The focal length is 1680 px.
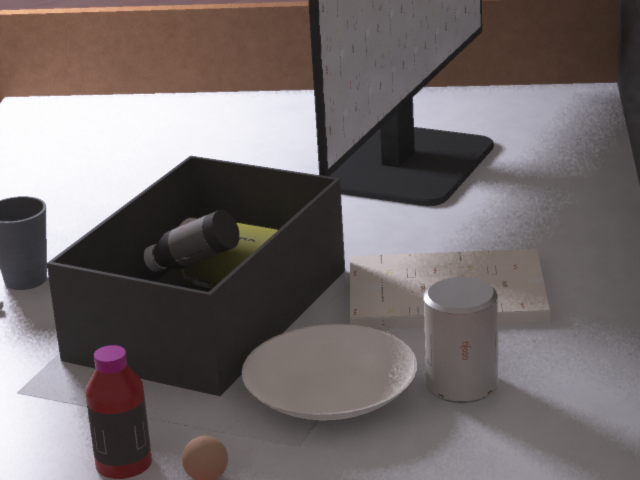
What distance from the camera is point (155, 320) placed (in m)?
1.739

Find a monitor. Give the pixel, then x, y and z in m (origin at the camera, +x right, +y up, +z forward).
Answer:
[379, 91], at (0.074, 0.185, 2.091)

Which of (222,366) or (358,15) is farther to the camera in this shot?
(358,15)

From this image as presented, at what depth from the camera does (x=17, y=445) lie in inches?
66.25

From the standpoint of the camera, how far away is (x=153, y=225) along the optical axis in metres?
1.952

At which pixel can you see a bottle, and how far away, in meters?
(117, 416), 1.588 meters

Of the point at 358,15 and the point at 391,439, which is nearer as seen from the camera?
the point at 391,439

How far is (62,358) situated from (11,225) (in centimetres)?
19.7

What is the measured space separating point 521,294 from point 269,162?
52.7 cm

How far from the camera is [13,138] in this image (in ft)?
7.902

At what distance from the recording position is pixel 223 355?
5.698ft

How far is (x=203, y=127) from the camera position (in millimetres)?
2406

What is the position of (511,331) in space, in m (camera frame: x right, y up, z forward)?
(0.209, -0.100, 1.832)

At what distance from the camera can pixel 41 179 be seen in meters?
2.272

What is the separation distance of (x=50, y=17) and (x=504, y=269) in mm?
908

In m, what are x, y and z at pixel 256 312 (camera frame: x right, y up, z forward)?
(-0.068, -0.077, 1.789)

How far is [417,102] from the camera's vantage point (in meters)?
2.446

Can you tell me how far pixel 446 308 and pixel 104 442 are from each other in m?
0.359
